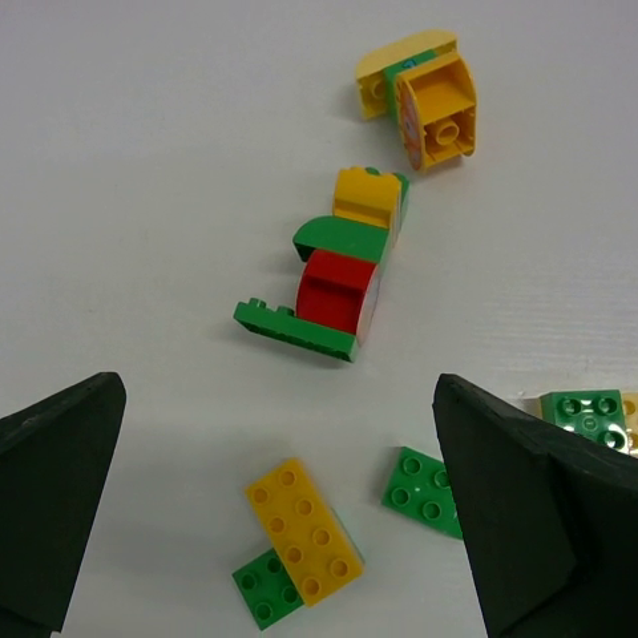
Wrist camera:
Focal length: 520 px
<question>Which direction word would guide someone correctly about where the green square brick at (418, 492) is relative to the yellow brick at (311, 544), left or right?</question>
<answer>Right.</answer>
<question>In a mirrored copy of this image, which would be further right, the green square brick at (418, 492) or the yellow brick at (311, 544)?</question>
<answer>The yellow brick.</answer>
